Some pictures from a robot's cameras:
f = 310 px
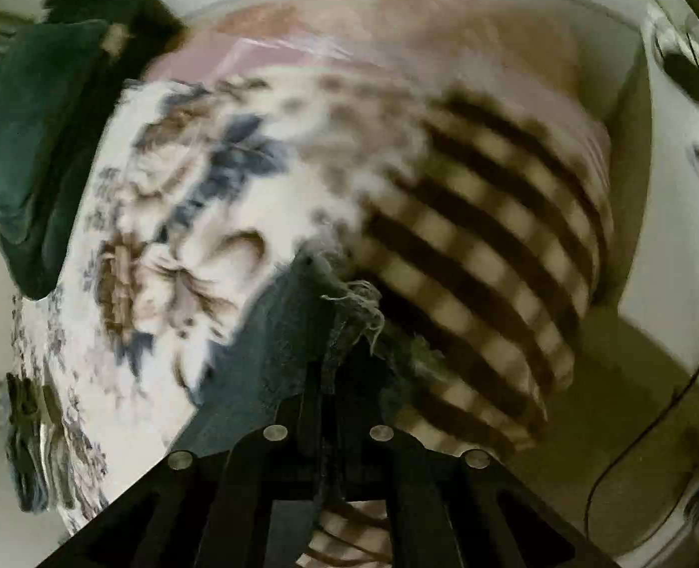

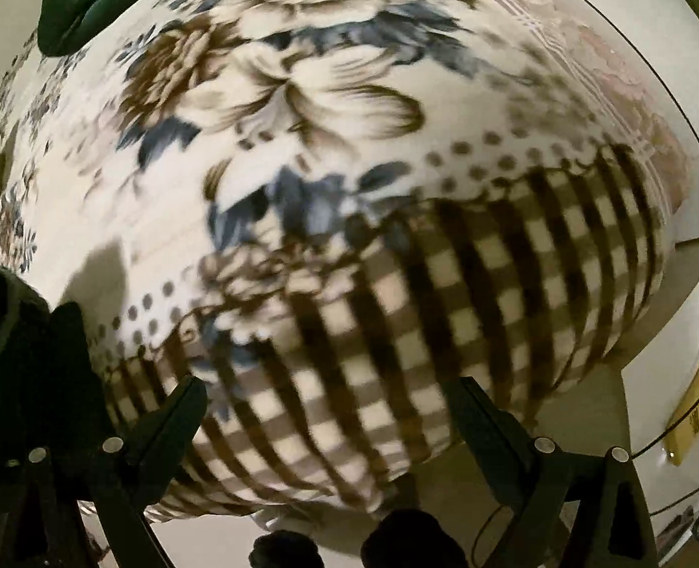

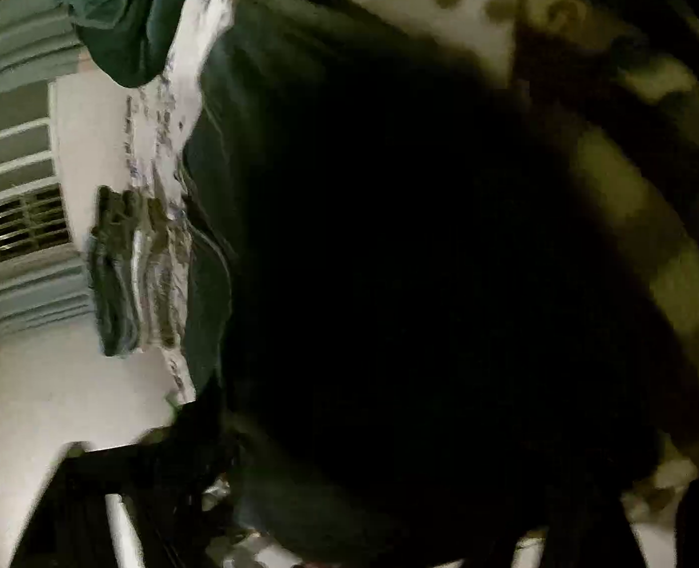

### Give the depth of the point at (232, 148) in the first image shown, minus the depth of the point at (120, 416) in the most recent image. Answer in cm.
-153.4

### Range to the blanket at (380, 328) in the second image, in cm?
15.2

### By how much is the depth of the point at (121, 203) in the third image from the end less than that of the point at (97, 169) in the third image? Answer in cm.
97.9

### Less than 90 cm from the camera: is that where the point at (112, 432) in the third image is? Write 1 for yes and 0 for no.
0

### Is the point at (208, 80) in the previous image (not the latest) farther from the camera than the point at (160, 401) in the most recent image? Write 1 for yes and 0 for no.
0

